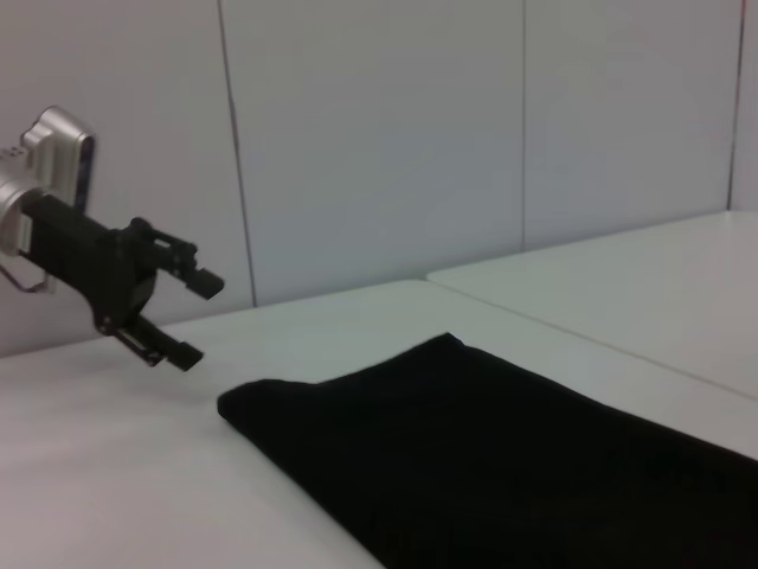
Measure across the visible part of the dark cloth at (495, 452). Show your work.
Actual size ~ 28.6 cm
Opposite edges: (263, 452), (731, 452)
Size in pixels = 731 - 263 = 468 px
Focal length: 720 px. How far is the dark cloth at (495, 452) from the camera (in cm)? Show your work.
Distance from the camera = focal length * actual size / size in pixels = 720 * 28.6 / 468 = 44.0 cm
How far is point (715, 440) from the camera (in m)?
0.448
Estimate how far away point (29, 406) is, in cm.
57.5
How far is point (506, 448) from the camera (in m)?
0.449
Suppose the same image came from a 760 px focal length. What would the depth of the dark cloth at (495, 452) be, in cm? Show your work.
Distance from the camera = focal length * actual size / size in pixels = 760 * 28.6 / 468 = 46.4 cm
